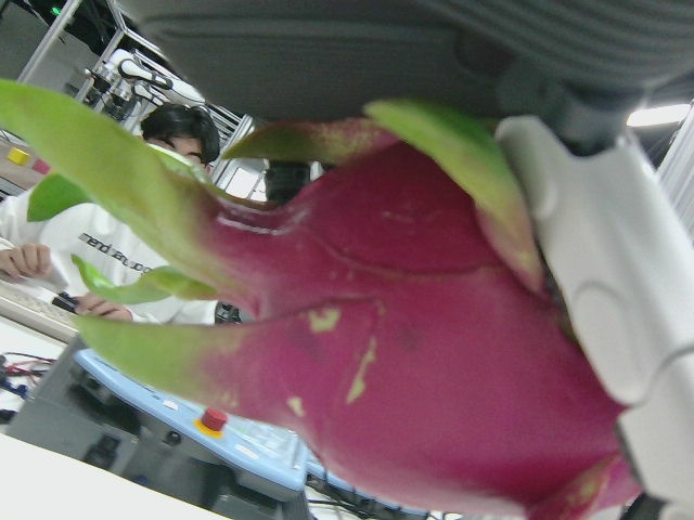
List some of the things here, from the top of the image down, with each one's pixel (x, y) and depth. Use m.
1. red emergency stop button: [213, 420], 0.559 m
2. blue gray control panel: [271, 460], 0.576 m

